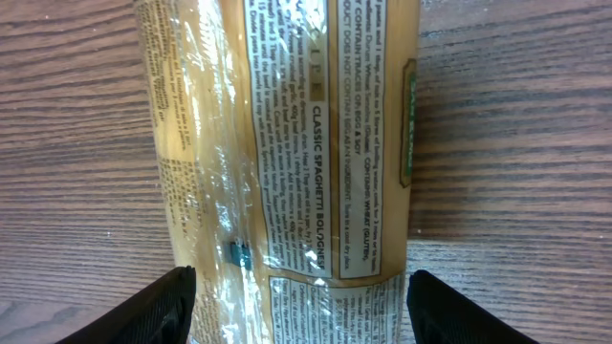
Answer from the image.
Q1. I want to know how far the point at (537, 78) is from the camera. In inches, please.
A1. 3.5 inches

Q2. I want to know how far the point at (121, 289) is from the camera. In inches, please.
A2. 6.3 inches

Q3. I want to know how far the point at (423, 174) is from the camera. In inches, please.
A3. 4.1 inches

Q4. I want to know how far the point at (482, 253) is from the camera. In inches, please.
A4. 4.2 inches

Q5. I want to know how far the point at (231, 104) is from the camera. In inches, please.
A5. 3.0 inches

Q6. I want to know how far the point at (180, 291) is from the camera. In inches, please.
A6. 3.4 inches

